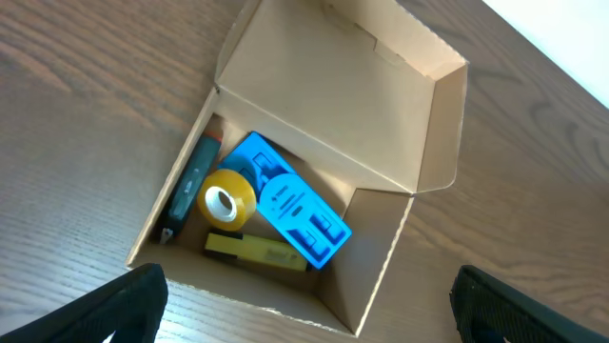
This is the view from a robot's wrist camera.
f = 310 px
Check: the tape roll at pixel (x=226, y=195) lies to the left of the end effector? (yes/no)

yes

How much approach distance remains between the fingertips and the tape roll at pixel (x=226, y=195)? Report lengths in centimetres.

approximately 17.4 cm

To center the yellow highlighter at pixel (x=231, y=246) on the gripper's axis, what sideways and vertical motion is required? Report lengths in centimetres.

7.3 cm left, then 12.6 cm down

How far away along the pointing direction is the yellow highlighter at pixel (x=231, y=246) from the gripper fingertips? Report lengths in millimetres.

approximately 169 mm

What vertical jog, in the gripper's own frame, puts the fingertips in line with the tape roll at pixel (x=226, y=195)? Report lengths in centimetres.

7.2 cm down

